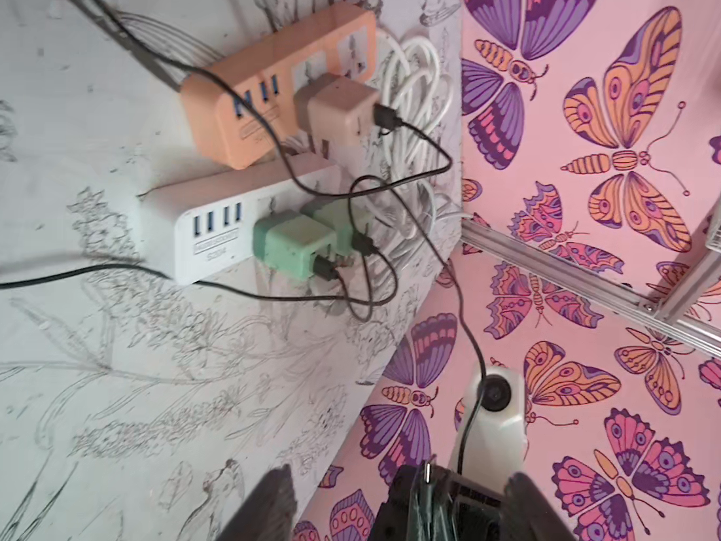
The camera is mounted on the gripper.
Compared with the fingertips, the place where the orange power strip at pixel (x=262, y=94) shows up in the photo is higher.
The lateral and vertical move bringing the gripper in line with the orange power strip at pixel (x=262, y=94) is 85 millimetres left and 45 millimetres up.
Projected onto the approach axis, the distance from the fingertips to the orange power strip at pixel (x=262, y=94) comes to 219 millimetres.
